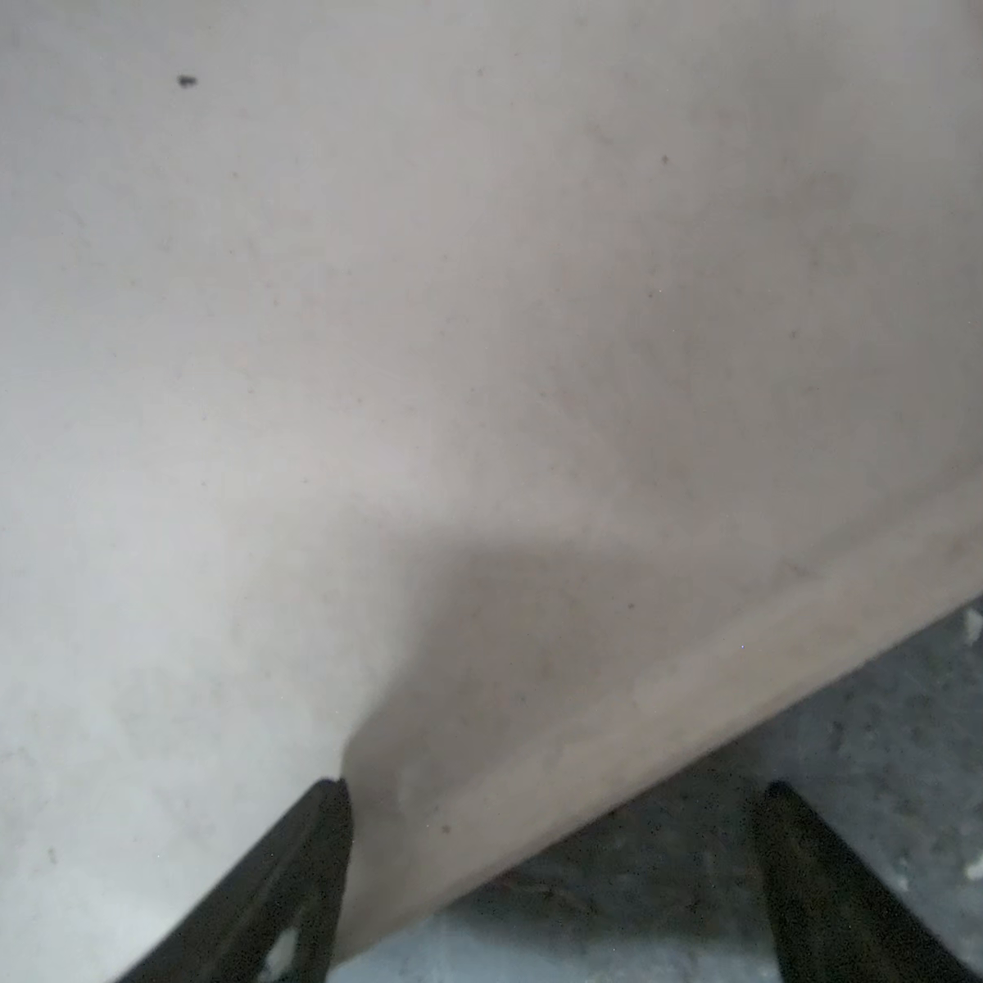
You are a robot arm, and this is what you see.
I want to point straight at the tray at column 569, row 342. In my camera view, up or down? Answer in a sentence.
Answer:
Nudge it up.
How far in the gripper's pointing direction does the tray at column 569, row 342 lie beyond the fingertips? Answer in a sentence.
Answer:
The tray at column 569, row 342 is 1.2 inches ahead.
